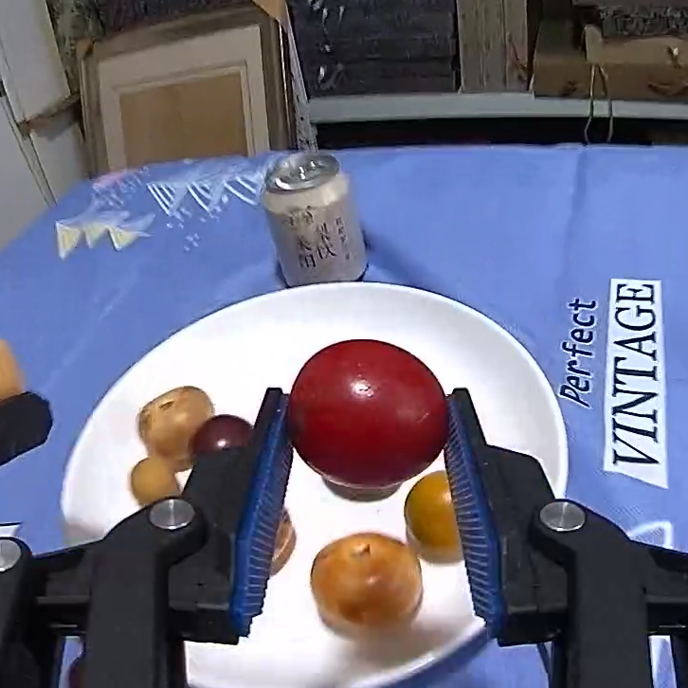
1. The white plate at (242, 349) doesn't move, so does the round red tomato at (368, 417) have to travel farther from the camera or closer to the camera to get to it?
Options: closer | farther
farther
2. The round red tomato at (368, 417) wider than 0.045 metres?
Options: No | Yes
No
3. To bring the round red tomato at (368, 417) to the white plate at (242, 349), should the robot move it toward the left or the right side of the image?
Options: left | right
left
